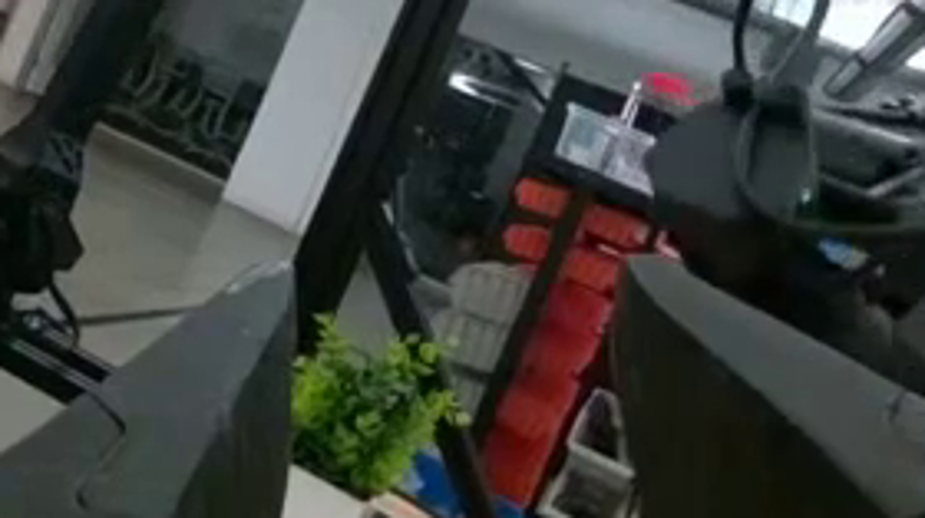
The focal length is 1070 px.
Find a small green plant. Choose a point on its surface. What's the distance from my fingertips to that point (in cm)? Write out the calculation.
Where the fingertips would meet: pixel (445, 301), depth ≈ 10.9 cm
Small green plant: pixel (371, 407), depth ≈ 67.3 cm
Forward = object depth − fingertip depth = 67.3 − 10.9 = 56.4 cm
Right of the fingertips ≈ 0.9 cm
Down from the fingertips ≈ 16.3 cm
Distance = √(forward² + right² + down²) = √(56.4² + 0.9² + 16.3²) = 58.7 cm
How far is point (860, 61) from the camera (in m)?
4.380
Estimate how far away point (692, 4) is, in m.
4.581
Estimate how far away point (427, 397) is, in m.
0.685
